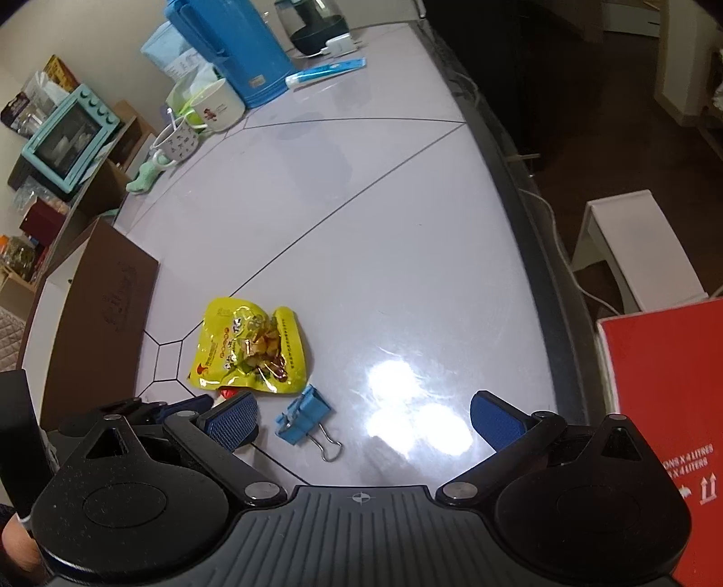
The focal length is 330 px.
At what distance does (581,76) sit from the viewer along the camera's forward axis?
1.256m

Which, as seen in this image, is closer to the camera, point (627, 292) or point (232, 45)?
point (232, 45)

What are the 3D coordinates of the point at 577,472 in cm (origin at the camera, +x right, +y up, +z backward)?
(4.6, -3.4, -5.5)

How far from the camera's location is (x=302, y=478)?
9.22 inches

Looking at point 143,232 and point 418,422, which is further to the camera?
point 143,232

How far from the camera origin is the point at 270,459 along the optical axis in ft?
0.818

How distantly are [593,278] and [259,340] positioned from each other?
1.022 m

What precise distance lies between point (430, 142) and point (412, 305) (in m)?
0.196

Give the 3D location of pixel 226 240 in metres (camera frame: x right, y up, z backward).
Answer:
(-0.163, 0.090, -0.382)

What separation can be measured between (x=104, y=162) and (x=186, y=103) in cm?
71.0

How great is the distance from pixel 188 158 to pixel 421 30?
52.9cm

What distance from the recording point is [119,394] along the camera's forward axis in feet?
1.038

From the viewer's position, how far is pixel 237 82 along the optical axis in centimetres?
48.1

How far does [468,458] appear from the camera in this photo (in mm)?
202

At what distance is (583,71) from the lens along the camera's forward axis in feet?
4.169

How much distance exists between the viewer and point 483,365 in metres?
0.224

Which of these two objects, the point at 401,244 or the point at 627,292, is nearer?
the point at 401,244

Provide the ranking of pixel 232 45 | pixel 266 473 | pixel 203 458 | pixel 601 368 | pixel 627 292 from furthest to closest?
pixel 627 292, pixel 232 45, pixel 266 473, pixel 601 368, pixel 203 458

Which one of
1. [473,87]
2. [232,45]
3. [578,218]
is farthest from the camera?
[578,218]

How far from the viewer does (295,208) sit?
1.172 feet

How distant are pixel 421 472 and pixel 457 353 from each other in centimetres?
8.8

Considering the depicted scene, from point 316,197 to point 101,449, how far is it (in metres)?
0.333

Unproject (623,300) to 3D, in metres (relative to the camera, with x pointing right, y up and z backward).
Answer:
(0.620, 0.033, -0.620)
